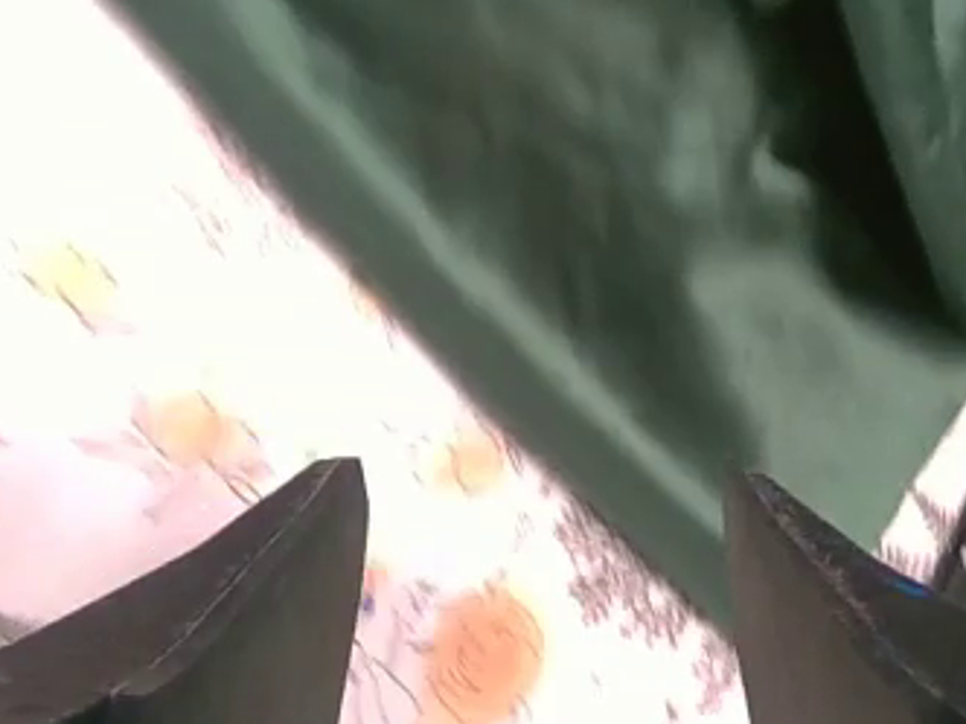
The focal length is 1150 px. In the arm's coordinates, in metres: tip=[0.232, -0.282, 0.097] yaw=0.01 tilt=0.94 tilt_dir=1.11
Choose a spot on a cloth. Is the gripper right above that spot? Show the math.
Cloth: pixel (679, 7)
Where the gripper would land: (319, 419)
Offset right in the image ≈ 0.082 m
Offset up in the image ≈ 0.087 m
Image right, in the arm's axes = (cos(yaw), sin(yaw)) = (cos(0.01), sin(0.01)) = (1.000, 0.010)
Image up, in the arm's axes = (-sin(yaw), cos(yaw)) = (-0.010, 1.000)
Move = offset right * image right + offset up * image up = 0.082 * (1.000, 0.010) + 0.087 * (-0.010, 1.000) = (0.081, 0.088) m
Goal = tip + move = (0.232, -0.282) + (0.081, 0.088) = (0.313, -0.194) m
Length of the move = sqrt(0.081^2 + 0.088^2) = 0.120 m
Lined up (within 0.02 m)? 0.120 >= 0.02, so no
